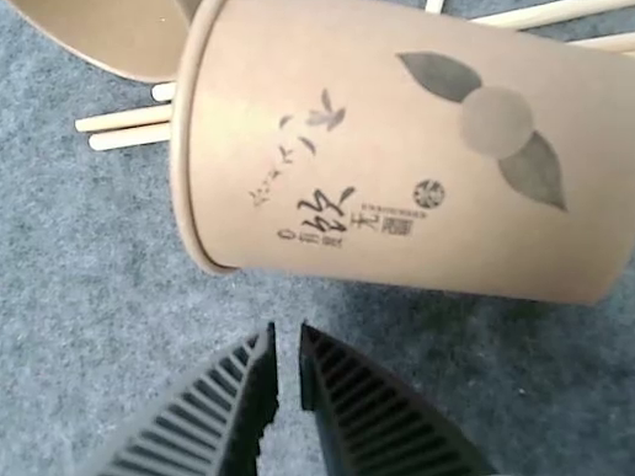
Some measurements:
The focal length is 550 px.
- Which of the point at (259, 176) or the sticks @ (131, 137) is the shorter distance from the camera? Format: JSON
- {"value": "point at (259, 176)"}
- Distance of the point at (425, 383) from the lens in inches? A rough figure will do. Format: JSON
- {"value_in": 5}
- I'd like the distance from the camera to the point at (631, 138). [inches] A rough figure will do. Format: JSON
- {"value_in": 4}
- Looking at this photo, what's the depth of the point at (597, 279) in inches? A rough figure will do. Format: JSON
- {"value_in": 4}
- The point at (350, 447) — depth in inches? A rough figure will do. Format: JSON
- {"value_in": 3}
